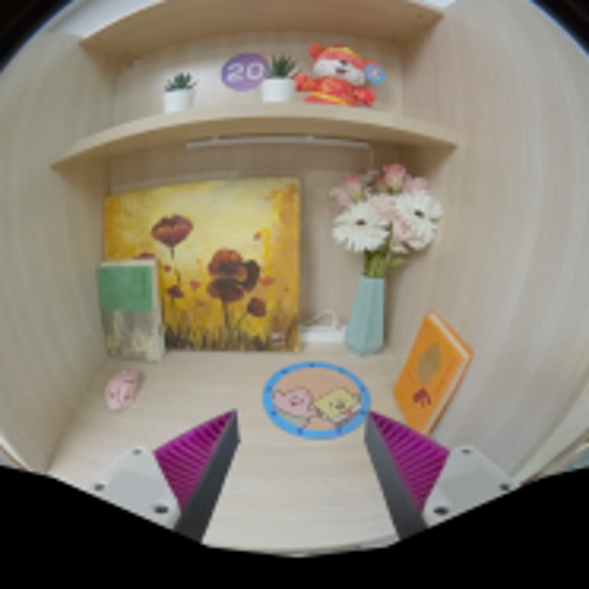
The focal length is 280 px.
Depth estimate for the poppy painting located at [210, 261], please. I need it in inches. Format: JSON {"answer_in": 23.5}
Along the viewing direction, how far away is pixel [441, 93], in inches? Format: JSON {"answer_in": 13.6}
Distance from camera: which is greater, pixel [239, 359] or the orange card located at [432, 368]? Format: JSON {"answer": "pixel [239, 359]"}
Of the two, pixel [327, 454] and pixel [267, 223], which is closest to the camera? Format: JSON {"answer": "pixel [327, 454]"}
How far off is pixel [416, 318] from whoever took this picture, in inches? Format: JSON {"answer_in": 21.3}
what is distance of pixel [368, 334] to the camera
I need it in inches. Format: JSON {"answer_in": 23.8}
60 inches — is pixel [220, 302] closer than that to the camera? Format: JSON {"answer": true}
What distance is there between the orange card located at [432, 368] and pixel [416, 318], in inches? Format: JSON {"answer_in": 6.1}
